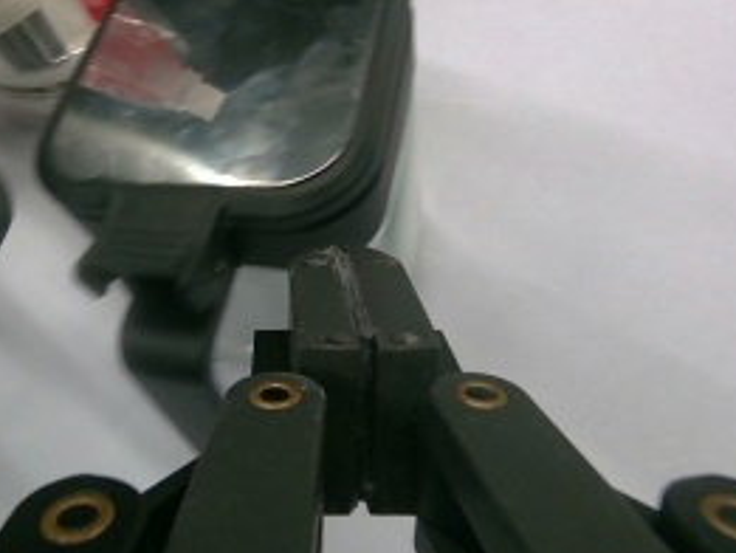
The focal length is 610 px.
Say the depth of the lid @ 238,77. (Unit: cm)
12.4 cm
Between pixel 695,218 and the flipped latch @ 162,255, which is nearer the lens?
The flipped latch @ 162,255
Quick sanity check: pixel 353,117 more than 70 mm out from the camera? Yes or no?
Yes
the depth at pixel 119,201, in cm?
11.0 cm
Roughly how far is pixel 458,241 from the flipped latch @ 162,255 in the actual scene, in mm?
116 mm
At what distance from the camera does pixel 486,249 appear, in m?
0.193 m
